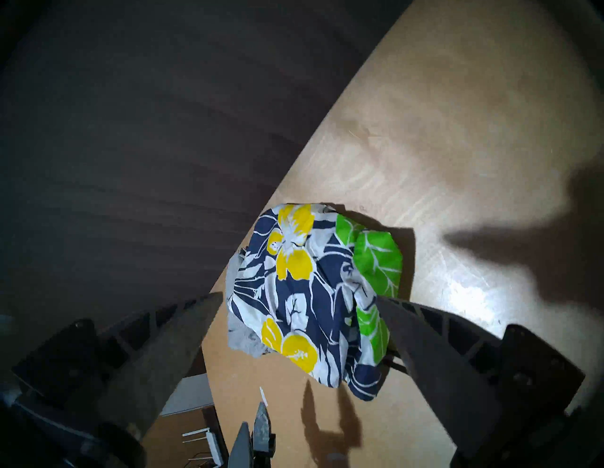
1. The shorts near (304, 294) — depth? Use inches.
about 12.9 in
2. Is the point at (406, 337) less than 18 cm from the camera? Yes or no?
yes
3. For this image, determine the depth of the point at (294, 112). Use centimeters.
about 40.7 cm
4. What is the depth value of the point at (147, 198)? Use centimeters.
about 42.0 cm
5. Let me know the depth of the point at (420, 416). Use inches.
about 9.3 in
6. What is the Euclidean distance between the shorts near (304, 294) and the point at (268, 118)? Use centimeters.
about 30.5 cm
